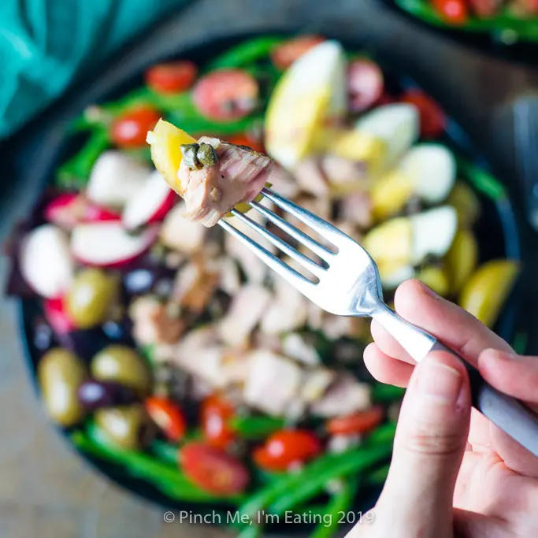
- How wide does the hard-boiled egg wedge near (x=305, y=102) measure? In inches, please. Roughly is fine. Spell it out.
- one inch
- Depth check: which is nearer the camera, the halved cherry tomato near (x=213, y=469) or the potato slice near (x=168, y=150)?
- the potato slice
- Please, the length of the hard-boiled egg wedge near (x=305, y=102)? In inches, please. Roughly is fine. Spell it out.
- two inches
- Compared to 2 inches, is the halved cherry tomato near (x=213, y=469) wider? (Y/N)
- N
